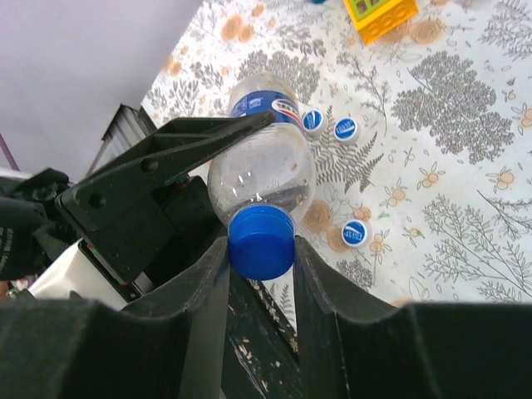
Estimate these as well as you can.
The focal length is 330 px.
**Estimate the distance between the fingertips and the blue cap at pixel column 259, row 237. Use centimeters. Use a full sentence.**
The gap between the jaw tips and the blue cap at pixel column 259, row 237 is about 1.4 cm.

